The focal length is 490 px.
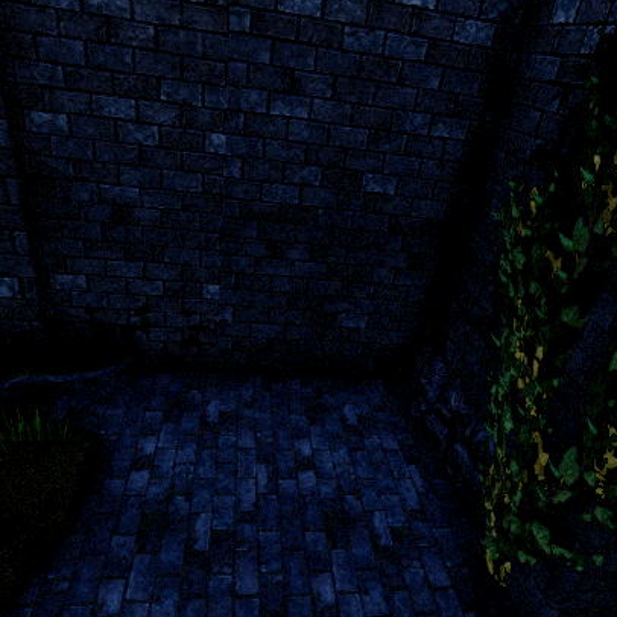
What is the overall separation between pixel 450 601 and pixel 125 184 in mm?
4507

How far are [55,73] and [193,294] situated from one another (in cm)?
223

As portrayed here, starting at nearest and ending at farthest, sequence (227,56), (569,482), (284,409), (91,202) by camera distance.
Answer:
(569,482) < (227,56) < (91,202) < (284,409)

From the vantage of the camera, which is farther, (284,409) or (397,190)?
(284,409)

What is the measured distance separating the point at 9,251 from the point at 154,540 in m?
3.06

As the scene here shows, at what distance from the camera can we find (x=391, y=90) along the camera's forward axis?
179 inches

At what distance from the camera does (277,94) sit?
4454 mm

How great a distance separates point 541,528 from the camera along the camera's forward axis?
115 inches

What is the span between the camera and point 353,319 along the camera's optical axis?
18.4 ft

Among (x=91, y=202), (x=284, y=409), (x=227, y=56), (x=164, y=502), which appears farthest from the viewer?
(x=284, y=409)

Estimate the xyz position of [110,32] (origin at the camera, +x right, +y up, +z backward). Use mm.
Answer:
(-1594, 2201, -4119)

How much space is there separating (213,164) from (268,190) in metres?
0.56

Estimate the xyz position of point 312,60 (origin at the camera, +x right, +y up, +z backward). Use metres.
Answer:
(0.04, 2.12, -4.36)

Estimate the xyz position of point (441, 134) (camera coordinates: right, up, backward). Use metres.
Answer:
(1.27, 1.64, -4.76)

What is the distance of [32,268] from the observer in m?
4.86

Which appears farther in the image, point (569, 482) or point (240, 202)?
point (240, 202)

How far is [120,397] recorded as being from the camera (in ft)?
16.9

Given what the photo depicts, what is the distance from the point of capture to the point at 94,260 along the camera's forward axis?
495cm

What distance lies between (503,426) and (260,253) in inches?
114

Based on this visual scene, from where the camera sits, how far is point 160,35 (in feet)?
13.7

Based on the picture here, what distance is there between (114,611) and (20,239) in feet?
11.2

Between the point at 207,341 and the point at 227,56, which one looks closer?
the point at 227,56

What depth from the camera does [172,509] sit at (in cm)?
395
